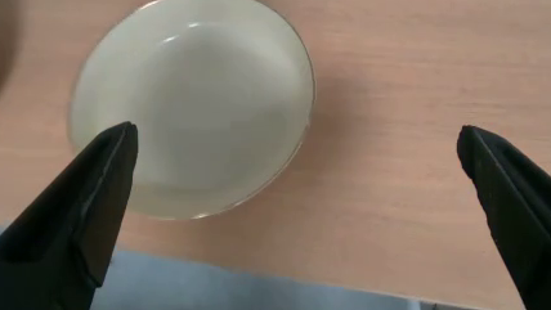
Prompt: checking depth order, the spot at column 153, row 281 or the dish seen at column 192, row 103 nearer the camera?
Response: the dish seen at column 192, row 103

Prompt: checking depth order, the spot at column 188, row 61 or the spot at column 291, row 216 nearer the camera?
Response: the spot at column 291, row 216

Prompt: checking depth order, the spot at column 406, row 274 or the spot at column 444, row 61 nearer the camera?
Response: the spot at column 406, row 274

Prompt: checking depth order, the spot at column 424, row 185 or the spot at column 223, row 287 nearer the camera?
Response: the spot at column 424, row 185

